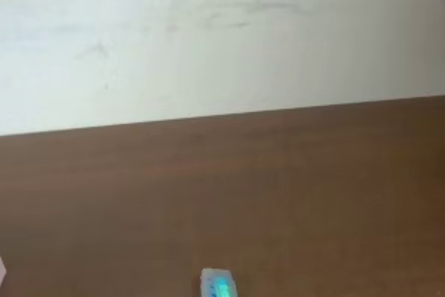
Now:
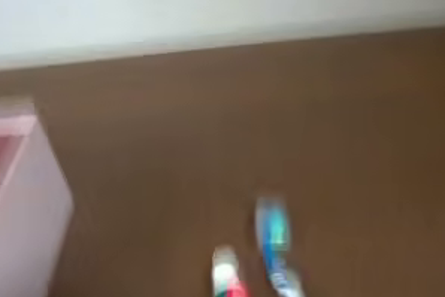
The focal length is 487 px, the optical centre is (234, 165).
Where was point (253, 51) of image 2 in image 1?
[205, 125]
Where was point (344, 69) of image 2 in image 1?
[294, 140]
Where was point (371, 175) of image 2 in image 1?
[322, 236]
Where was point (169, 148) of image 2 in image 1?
[114, 214]
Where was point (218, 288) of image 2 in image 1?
out of view
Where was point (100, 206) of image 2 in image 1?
[35, 273]
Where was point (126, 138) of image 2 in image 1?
[70, 205]
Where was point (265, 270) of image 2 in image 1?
out of view
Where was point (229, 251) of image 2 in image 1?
out of view
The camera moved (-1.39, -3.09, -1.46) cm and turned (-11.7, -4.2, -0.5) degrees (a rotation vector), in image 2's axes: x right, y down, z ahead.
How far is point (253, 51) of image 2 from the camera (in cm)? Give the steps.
Match in image 1: (205, 125)
Lens distortion: small
Without the rotation = (205, 125) rotated by (11.7, 4.2, 0.5) degrees = (241, 22)
Parallax in y = 22 - 51 = -29 px
Pixels from centre = 22 - 165 = -143 px
Depth = (focal length * move down - pixels from centre * move ahead) / parallax = (487 * (-3.09) - (-143) * (-1.46)) / (-29) = (-1504.83 - 208.78) / (-29) = -1713.61 / (-29) = 59.1 cm
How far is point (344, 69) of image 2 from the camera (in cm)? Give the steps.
Match in image 1: (294, 140)
Lens distortion: small
Without the rotation = (294, 140) rotated by (11.7, 4.2, 0.5) degrees = (334, 38)
Parallax in y = 38 - 69 = -31 px
Pixels from centre = 38 - 165 = -127 px
Depth = (focal length * move down - pixels from centre * move ahead) / parallax = (487 * (-3.09) - (-127) * (-1.46)) / (-31) = (-1504.83 - 185.42) / (-31) = -1690.25 / (-31) = 54.5 cm
